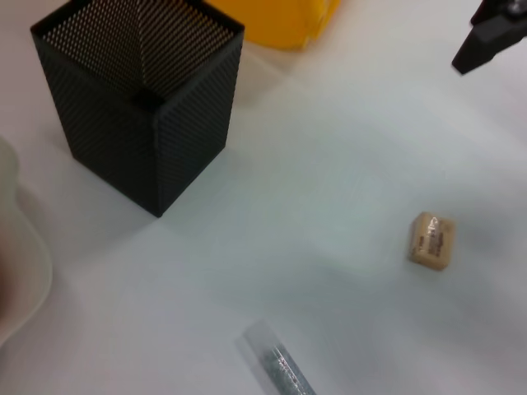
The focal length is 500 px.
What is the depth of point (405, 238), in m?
0.324
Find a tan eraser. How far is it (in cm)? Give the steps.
Position in the image: (432, 240)
Edge pixels: (410, 237), (452, 244)
Apparent span = sqrt((452 - 410)**2 + (244 - 237)**2) = 43 px
Real span ~ 2.6 cm
Depth = focal length * real span / apparent span = 500 * 2.6 / 43 = 30.2 cm
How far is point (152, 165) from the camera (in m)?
0.255
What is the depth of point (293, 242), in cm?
31.2
